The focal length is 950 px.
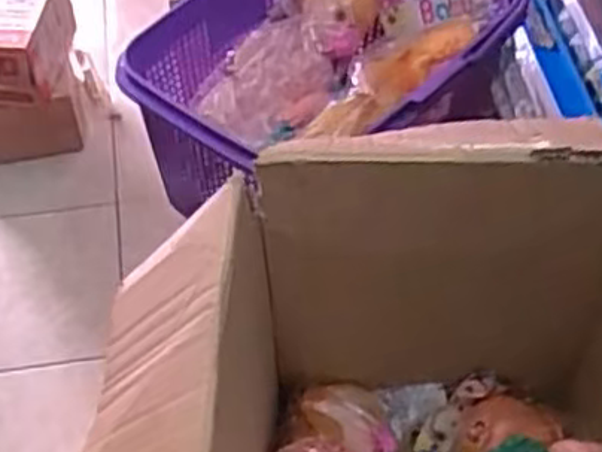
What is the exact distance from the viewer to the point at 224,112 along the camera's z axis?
1.06m

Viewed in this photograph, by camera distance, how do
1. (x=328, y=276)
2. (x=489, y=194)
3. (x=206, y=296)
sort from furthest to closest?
(x=328, y=276)
(x=489, y=194)
(x=206, y=296)

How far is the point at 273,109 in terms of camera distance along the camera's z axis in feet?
3.50

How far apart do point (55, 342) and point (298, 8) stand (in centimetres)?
93.1

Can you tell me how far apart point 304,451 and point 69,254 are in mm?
1288

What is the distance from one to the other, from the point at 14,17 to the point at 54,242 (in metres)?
0.45

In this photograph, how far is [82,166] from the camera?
2.00 metres

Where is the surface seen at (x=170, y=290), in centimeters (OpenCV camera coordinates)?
(-8.6, 4.2, 62.3)

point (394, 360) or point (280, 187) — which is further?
point (394, 360)

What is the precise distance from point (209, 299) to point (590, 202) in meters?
0.27

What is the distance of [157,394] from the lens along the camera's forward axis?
56.3 centimetres

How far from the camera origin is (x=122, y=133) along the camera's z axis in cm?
218.5

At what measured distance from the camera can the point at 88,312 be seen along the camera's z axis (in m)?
1.80

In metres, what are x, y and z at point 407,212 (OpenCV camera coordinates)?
(0.074, -0.009, 0.669)

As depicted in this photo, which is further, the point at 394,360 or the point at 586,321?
the point at 394,360

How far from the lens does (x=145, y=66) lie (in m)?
0.96

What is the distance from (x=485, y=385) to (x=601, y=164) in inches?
10.53

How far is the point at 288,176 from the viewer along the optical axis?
0.65 meters

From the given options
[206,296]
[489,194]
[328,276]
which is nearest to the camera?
[206,296]

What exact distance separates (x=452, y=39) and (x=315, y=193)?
427 millimetres

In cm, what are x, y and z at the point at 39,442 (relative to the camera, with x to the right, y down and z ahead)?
(-45.8, 37.8, 163.6)

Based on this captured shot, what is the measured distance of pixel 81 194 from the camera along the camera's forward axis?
1.97m
